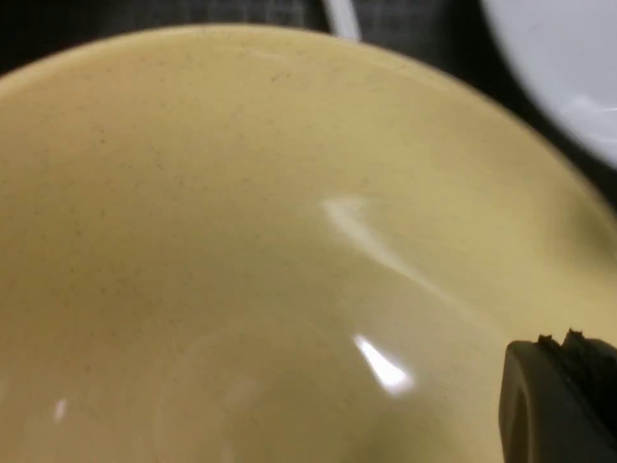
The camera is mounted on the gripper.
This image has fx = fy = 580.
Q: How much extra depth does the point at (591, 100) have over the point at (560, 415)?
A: 15.7 centimeters
